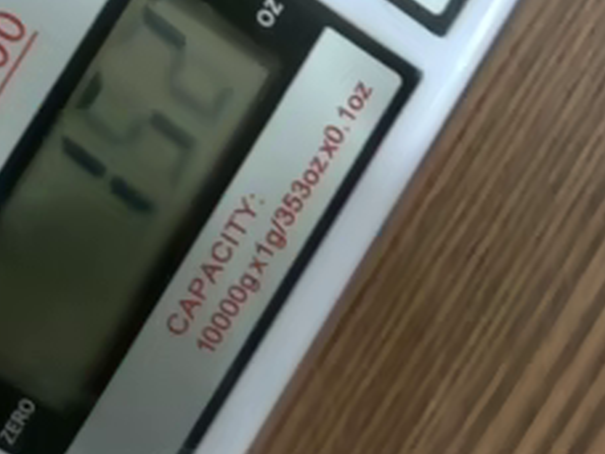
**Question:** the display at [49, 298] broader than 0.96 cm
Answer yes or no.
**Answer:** Yes

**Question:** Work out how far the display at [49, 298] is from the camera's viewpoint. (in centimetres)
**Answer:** 10.4 cm, roughly.

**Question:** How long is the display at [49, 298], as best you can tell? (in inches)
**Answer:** around 2.0 in

